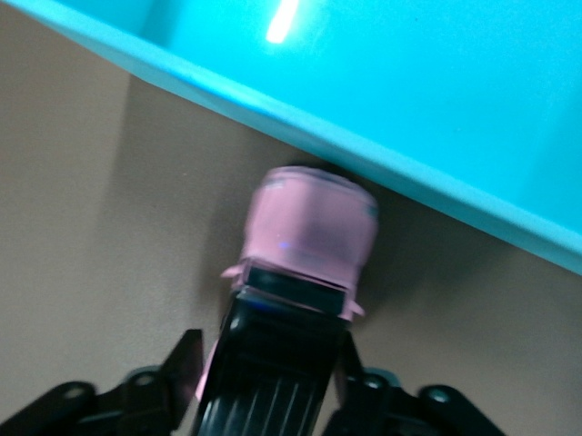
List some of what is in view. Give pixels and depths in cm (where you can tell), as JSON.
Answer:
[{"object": "bin wall", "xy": [273, 127]}, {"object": "jeep", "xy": [312, 238], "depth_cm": 14.0}]

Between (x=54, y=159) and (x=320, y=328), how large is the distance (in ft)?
0.496

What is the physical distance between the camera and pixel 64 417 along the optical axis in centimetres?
9.6

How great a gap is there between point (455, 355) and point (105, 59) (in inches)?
8.86

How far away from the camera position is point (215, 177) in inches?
6.72

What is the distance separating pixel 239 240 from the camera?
17.3 cm

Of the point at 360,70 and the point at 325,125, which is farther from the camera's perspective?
the point at 360,70

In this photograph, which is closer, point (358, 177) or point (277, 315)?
point (277, 315)

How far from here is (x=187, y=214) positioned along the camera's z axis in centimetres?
17.2

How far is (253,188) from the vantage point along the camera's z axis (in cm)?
17.1

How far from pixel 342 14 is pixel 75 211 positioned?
0.527 ft

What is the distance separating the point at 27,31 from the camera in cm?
16.8

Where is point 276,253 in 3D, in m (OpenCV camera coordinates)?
(-0.006, 0.013, 0.138)

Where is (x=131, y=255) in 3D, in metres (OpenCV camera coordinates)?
(-0.080, 0.018, 0.174)

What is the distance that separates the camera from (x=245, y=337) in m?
0.128

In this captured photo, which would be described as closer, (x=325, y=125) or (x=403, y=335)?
(x=325, y=125)

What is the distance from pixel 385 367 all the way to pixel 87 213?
0.167 meters

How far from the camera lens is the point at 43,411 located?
98 mm
